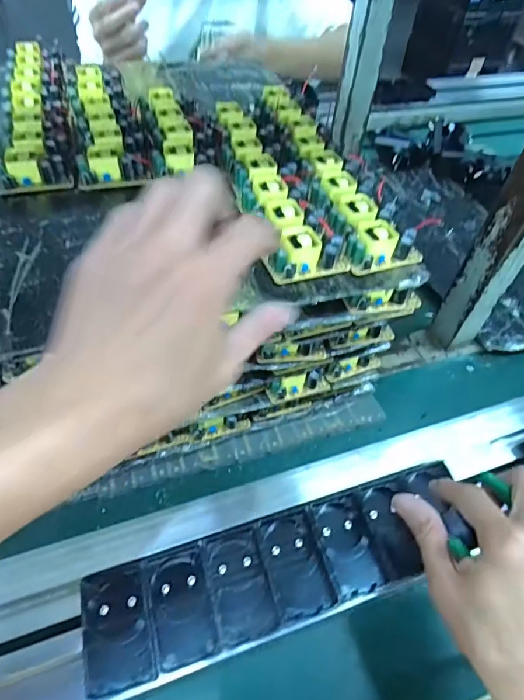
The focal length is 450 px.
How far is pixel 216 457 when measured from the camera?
44.8 cm

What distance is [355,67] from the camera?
61.3 centimetres

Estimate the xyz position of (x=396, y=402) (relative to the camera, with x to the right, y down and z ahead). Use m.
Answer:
(0.155, 0.061, 0.515)

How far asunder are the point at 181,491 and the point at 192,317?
0.281 m

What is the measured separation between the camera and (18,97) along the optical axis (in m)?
0.459

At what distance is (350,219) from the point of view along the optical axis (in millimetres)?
371

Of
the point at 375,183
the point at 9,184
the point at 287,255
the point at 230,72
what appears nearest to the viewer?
the point at 287,255

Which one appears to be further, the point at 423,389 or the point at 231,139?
the point at 423,389

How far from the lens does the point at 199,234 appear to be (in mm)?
226

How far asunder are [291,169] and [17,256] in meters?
0.243

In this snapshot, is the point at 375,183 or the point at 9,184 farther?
the point at 375,183

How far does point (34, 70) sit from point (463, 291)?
541 mm

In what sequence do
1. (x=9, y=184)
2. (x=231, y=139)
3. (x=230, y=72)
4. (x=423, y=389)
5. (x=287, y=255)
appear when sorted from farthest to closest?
(x=230, y=72), (x=423, y=389), (x=231, y=139), (x=9, y=184), (x=287, y=255)

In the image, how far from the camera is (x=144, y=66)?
57.6 cm

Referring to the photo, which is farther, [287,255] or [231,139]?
[231,139]

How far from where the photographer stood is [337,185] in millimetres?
399

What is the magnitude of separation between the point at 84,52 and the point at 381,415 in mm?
967

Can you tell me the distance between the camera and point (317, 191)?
15.55 inches

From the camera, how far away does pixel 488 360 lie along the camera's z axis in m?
0.553

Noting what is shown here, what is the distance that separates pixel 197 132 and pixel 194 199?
0.256 m

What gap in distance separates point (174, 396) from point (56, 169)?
0.982 feet

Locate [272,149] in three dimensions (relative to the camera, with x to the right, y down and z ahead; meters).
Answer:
(0.010, -0.195, 0.436)

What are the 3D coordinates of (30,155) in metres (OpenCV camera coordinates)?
(-0.203, -0.171, 0.392)
